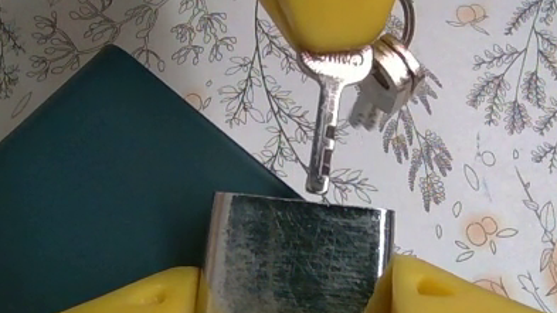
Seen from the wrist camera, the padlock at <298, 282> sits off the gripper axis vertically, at one centimetre up.
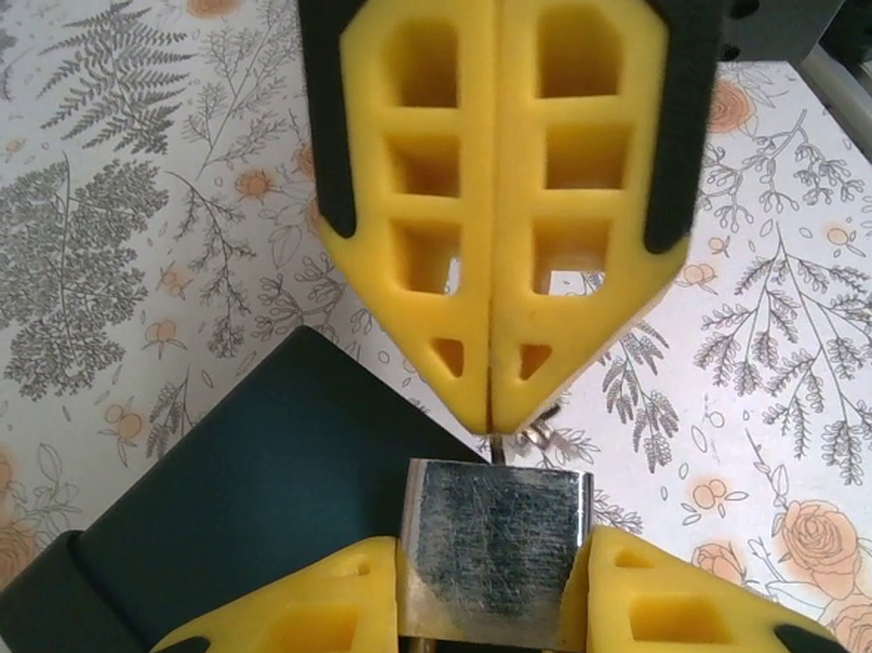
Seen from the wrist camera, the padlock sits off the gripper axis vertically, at one centimetre up.
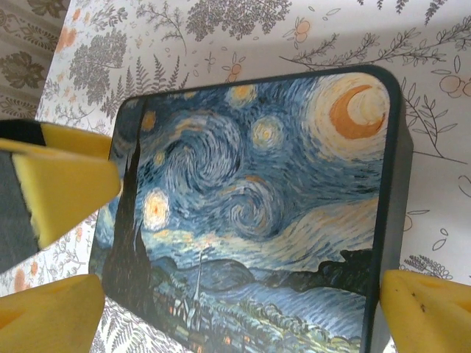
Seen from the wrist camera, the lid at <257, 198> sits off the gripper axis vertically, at one centimetre up.
